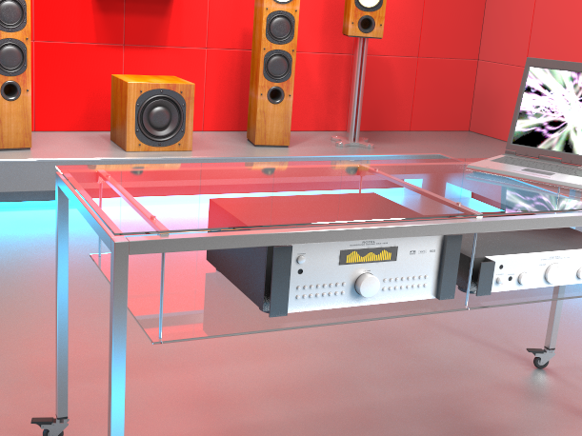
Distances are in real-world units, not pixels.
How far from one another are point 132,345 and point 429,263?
1.22m

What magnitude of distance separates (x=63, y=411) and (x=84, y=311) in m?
0.89

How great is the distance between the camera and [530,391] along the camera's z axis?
2.54 metres

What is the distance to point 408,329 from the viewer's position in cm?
294

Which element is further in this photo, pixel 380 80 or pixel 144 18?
pixel 380 80

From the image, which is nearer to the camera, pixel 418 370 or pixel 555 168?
pixel 555 168

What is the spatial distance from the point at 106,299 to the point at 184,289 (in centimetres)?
132

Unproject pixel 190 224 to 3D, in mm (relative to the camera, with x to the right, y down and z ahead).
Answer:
(-180, 11, 1501)

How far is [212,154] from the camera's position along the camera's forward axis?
4.47 metres

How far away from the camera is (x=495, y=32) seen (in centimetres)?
572

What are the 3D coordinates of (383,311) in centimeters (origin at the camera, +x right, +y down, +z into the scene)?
(19, 19, 174)

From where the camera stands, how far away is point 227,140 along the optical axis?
4930 millimetres

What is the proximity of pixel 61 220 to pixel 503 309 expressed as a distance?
189cm

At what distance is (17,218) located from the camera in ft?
12.9

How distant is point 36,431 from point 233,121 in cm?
335

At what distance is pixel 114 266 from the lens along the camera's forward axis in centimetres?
143

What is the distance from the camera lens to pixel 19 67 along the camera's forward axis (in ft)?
13.5

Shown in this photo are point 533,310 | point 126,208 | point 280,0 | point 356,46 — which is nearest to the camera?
point 126,208

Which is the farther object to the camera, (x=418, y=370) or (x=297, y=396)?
(x=418, y=370)

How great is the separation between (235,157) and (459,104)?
7.03 feet

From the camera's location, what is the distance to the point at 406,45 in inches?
221

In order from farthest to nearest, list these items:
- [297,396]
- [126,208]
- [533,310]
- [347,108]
[347,108]
[533,310]
[297,396]
[126,208]

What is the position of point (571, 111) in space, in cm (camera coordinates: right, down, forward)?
(76, -29, 228)
